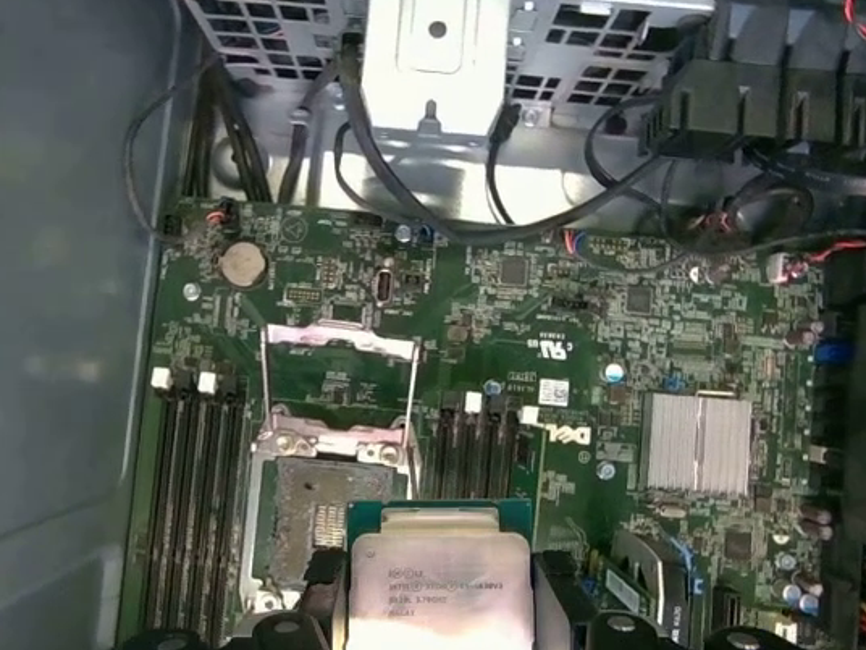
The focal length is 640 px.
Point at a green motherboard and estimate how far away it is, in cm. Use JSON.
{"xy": [553, 354], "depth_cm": 29.1}
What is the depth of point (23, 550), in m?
0.211
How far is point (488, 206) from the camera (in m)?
0.308
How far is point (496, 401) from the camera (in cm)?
27.3
